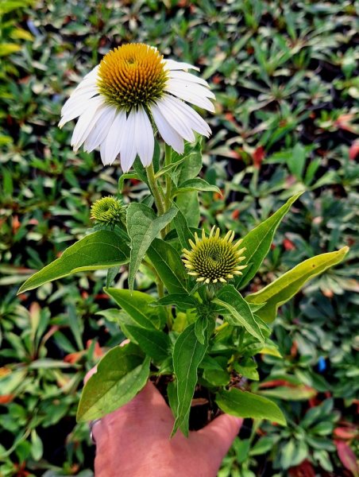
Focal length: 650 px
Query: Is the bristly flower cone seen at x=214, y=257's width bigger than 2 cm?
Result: yep
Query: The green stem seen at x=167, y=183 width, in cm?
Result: 0.3 cm
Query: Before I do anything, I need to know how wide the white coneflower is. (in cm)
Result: 8.7 cm
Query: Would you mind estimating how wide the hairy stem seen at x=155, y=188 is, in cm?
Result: 0.5 cm
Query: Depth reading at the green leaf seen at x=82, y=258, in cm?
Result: 36.3 cm
